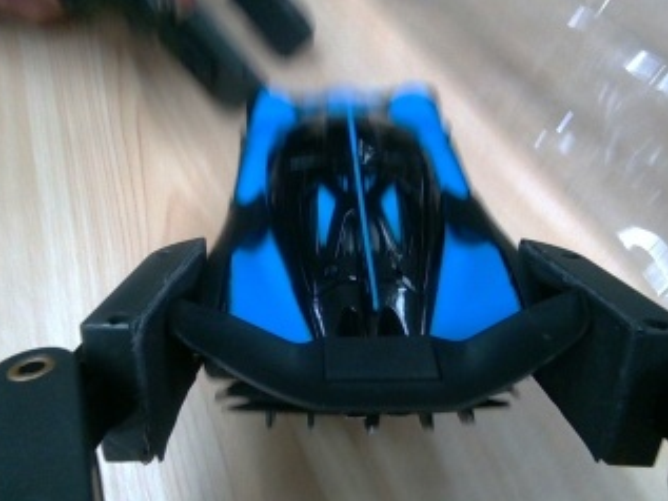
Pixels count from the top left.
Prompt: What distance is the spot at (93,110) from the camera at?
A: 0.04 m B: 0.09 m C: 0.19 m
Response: C

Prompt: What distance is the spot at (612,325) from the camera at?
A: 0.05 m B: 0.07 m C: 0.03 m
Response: B

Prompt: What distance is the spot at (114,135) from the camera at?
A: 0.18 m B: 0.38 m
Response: A

